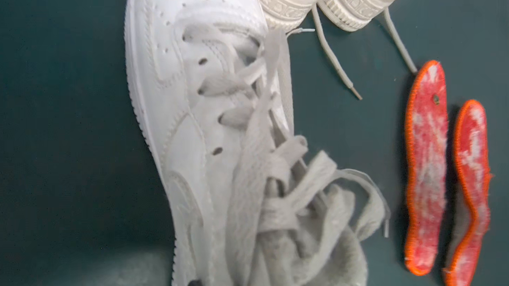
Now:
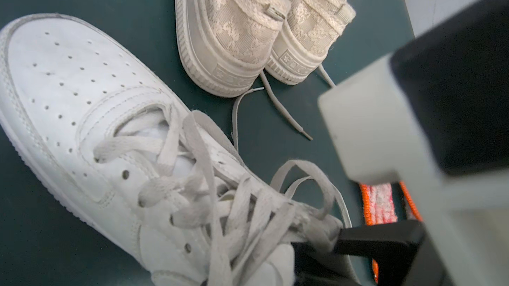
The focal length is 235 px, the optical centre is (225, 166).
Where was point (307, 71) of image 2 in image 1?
[371, 14]
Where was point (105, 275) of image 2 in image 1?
[123, 197]
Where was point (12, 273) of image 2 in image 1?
[36, 176]
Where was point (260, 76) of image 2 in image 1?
[312, 12]
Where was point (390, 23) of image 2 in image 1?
out of view
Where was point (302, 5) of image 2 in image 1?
out of view
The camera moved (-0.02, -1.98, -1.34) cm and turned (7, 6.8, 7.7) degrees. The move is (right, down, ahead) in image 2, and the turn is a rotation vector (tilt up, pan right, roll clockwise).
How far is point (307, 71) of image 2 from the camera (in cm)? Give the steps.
Same point in image 1: (371, 14)
Lens distortion: small, but non-square pixels can throw off triangulation
Depth ~ 24.9 cm
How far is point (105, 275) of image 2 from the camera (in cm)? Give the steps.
Same point in image 1: (123, 197)
Lens distortion: small, but non-square pixels can throw off triangulation
Depth ~ 14.9 cm
